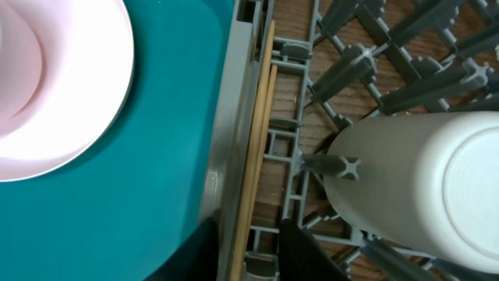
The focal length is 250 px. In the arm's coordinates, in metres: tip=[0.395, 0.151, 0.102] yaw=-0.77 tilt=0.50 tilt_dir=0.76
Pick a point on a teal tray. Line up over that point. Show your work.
Teal tray: pixel (97, 218)
Going straight down, the gripper lands at: (244, 192)
Error right in the image ≈ -0.115 m
Error up in the image ≈ -0.022 m
Image right, in the arm's axes = (cos(yaw), sin(yaw)) = (cos(-0.77), sin(-0.77)) = (0.718, -0.696)
Image up, in the arm's axes = (-sin(yaw), cos(yaw)) = (0.696, 0.718)
Move = error right * image right + error up * image up = -0.115 * (0.718, -0.696) + (-0.022) * (0.696, 0.718) = (-0.098, 0.064) m
Target = tip + move = (0.395, 0.151) + (-0.098, 0.064) = (0.297, 0.215) m
Distance to move = sqrt((-0.098)^2 + 0.064^2) = 0.117 m
Already lined up (within 0.02 m)? 0.117 >= 0.02, so no
